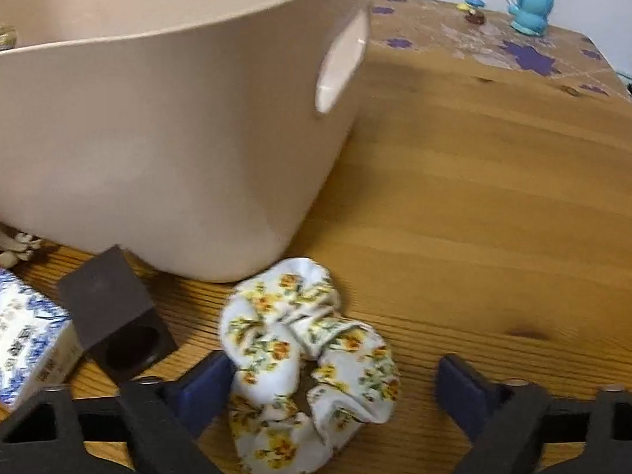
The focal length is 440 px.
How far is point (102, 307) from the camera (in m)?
0.144
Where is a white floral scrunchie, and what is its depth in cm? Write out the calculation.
Location: (279, 320)
Endpoints: (229, 403), (370, 327)
Size in pixels = sqrt((370 - 229)^2 + (403 - 327)^2) = 160 px
Physical size ≈ 5.1 cm
Distance from the camera = focal length * physical size / size in pixels = 440 * 5.1 / 160 = 14.0 cm
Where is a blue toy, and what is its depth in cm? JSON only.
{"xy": [533, 5], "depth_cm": 39.6}
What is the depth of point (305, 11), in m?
0.115
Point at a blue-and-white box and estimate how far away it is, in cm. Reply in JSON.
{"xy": [19, 341], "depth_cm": 14.1}
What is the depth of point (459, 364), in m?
0.126
